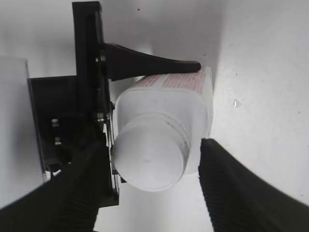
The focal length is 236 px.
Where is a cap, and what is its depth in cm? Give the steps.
Position in the image: (150, 159)
Edge pixels: (134, 186), (168, 117)
Apparent size = sqrt((168 - 134)^2 + (186 - 117)^2) = 77 px
True size: about 3.8 cm
Depth = focal length * true size / apparent size = 236 * 3.8 / 77 = 11.6 cm
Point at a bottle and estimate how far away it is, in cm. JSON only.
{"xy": [164, 111], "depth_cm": 11.8}
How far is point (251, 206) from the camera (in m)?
0.066
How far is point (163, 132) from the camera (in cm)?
10.6
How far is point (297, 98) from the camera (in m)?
0.204
